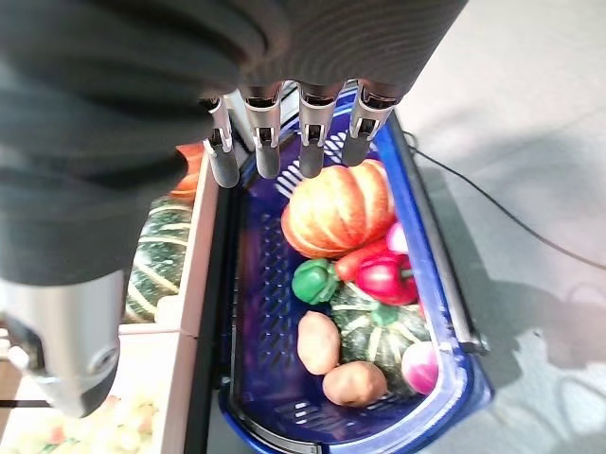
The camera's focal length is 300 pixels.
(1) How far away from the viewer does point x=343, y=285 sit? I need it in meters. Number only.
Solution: 0.520
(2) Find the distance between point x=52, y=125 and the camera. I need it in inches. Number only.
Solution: 1.7
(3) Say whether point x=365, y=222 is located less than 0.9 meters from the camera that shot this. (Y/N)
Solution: Y.
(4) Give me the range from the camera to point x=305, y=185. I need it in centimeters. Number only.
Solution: 51.6
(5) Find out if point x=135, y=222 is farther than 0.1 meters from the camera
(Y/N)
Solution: N.
